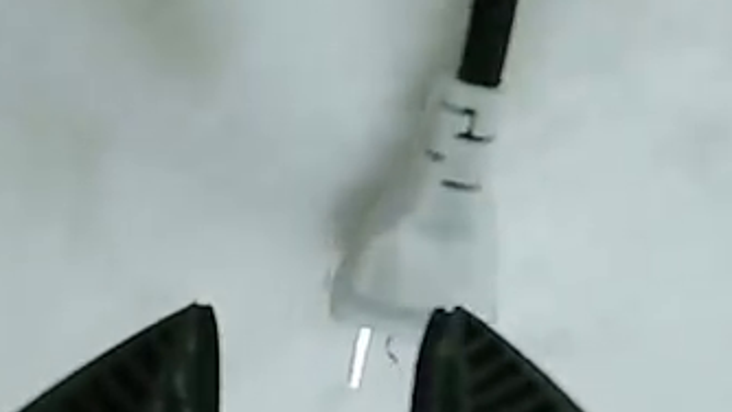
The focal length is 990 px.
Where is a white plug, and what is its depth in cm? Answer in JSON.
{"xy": [419, 257], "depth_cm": 14.5}
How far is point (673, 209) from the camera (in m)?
0.132
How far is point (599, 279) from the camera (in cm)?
14.1
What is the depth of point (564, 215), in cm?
13.6
